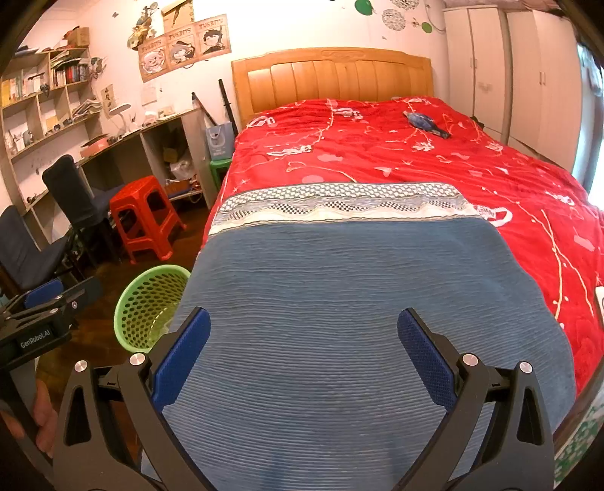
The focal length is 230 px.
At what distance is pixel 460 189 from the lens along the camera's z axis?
0.532 m

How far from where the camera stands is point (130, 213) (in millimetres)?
1284

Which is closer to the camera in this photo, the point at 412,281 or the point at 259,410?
the point at 259,410

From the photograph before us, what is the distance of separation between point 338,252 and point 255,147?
2.656 feet

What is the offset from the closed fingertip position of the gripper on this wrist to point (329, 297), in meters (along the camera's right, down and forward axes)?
(0.034, 0.037, 0.186)

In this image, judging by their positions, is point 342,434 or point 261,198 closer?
point 342,434

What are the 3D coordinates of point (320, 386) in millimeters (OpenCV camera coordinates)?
(18, 153, 215)

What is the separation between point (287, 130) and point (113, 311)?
57.39 inches

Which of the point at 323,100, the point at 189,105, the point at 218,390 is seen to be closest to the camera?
the point at 218,390

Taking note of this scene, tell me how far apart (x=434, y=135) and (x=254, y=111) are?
1.314 metres

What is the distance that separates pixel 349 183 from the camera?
22.85 inches

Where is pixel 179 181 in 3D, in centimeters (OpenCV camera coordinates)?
(-94.6, -47.8, 155.1)

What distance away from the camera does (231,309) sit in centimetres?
31.4

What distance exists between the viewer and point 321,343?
0.258 metres

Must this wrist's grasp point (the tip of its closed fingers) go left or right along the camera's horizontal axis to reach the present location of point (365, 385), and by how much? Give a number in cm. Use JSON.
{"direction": "right", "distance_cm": 6.4}

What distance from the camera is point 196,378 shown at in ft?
0.739

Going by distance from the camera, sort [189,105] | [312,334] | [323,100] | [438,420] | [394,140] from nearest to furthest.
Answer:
[438,420], [312,334], [394,140], [323,100], [189,105]

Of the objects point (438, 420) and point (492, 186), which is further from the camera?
point (492, 186)

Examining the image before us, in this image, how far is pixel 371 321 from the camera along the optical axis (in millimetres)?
276

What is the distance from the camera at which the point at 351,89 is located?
5.137 ft

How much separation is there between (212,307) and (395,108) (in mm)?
1620

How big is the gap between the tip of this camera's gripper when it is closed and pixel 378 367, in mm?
160

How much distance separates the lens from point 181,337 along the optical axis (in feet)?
0.264

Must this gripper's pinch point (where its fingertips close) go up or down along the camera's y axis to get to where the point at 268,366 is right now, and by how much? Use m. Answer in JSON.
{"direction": "down", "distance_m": 0.104}

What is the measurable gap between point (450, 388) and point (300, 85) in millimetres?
1943

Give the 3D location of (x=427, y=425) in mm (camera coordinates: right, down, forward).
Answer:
(123, 181, 153)

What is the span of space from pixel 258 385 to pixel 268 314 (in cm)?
10.1
